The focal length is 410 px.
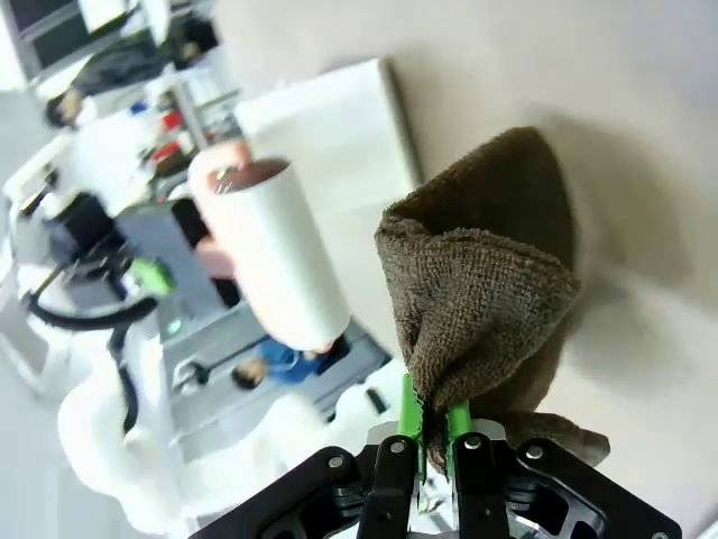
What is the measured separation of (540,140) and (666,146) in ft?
0.214

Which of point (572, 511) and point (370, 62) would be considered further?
point (370, 62)

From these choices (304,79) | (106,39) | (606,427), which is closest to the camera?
(606,427)

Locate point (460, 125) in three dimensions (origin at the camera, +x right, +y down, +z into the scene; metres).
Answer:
(0.064, -0.093, 0.226)

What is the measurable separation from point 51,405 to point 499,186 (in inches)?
113.74

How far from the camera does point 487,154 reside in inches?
6.21

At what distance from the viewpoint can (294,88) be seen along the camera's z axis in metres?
0.282

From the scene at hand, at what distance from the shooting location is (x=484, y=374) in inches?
4.67

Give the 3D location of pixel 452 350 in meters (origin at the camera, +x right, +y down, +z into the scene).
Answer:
(0.030, 0.021, 0.120)

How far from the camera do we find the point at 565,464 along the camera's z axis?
0.081 metres

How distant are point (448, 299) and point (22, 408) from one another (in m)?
2.658

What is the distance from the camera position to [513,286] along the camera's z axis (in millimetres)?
112

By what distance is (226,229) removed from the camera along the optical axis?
0.198 meters

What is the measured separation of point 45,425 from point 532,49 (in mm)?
2793

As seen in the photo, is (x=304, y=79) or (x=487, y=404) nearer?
(x=487, y=404)

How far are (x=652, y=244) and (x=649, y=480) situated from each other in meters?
0.178

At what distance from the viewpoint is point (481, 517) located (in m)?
0.071

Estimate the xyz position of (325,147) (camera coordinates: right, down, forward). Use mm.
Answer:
(-20, -102, 299)

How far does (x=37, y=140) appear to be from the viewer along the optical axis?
11.829 ft

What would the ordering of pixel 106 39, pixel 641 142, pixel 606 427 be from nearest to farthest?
pixel 641 142, pixel 606 427, pixel 106 39

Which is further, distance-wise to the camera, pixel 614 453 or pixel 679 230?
pixel 614 453

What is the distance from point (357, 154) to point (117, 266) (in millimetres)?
209

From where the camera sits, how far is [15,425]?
5.270 ft
